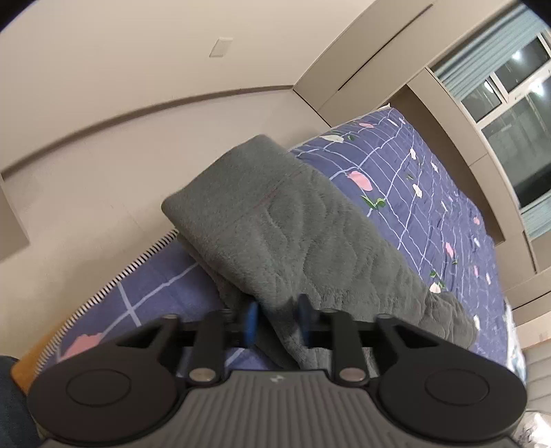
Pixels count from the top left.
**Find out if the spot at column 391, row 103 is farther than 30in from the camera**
yes

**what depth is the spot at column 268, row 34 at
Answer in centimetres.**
about 89.7cm

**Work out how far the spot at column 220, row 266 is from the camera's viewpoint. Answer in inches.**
about 5.5in

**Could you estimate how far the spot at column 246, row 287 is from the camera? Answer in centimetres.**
about 13.6cm

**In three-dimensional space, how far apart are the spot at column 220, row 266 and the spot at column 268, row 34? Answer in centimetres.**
about 121.8cm

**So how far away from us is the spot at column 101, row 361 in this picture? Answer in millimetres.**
about 55mm

